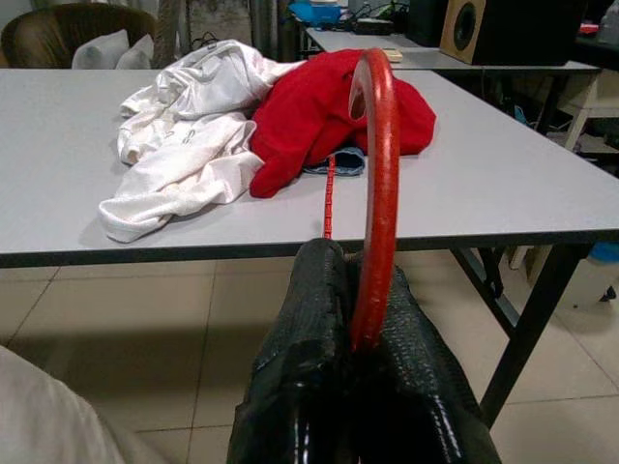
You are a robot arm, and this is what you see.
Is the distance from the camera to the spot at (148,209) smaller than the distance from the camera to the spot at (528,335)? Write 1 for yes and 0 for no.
1

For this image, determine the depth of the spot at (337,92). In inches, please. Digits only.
17.5

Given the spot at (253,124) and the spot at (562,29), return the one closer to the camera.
spot at (253,124)

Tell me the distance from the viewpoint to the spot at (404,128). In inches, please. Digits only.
20.0

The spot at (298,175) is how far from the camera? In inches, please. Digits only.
17.5

